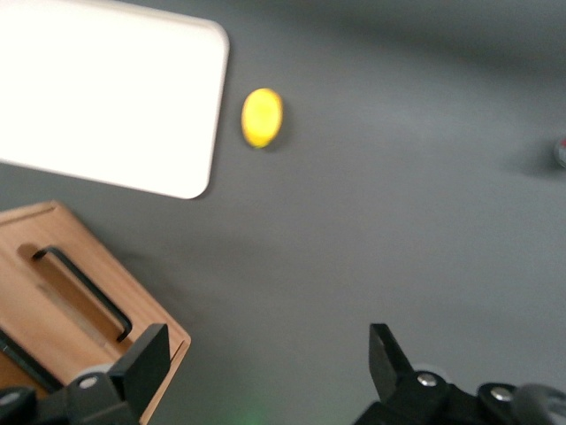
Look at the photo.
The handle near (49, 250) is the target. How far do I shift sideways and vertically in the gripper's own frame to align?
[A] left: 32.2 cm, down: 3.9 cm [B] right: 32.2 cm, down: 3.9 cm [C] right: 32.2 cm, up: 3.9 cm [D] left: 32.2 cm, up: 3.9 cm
[A] left: 32.2 cm, down: 3.9 cm
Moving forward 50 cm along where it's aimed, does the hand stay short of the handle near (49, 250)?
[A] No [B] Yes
[A] No
